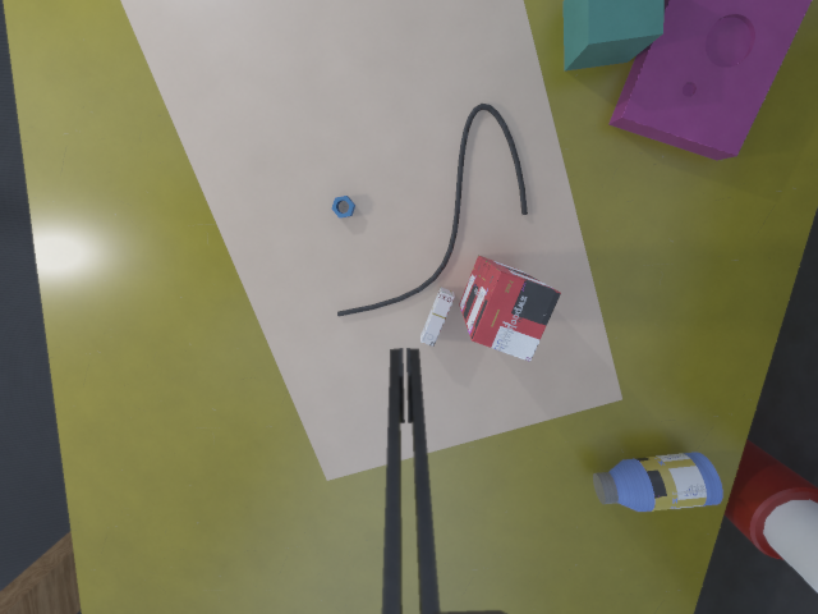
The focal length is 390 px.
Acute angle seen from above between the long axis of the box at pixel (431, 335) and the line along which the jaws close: 68 deg
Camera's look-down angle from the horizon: 77 deg
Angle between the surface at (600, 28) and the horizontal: 0 deg
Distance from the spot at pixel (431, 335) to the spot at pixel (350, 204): 14.9 centimetres
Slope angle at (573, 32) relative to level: 90 deg
